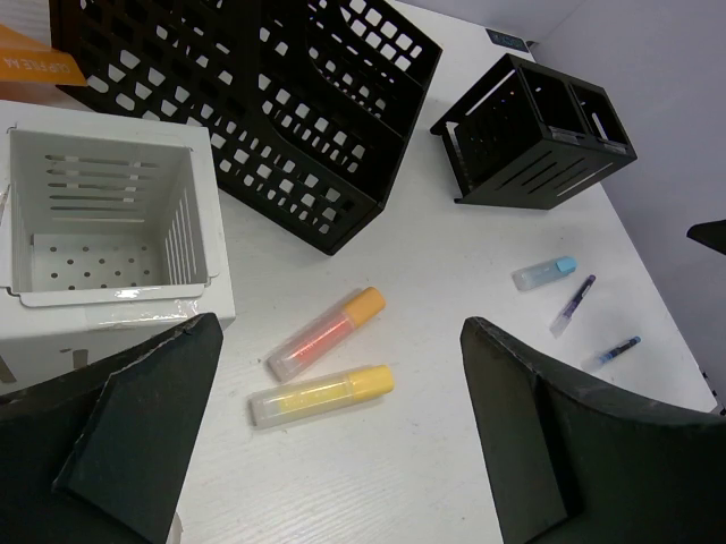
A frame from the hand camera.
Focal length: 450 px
The answer for where the white organizer located at (115, 252) is vertically in the image relative to the yellow highlighter located at (288, 402) is up.
In this photo, the way the white organizer located at (115, 252) must go, left or right, to reach the orange highlighter located at (336, 323) is right.
If the robot picked up the white organizer located at (115, 252), it would carry it to the yellow highlighter located at (288, 402) by moving it to the right in the frame.
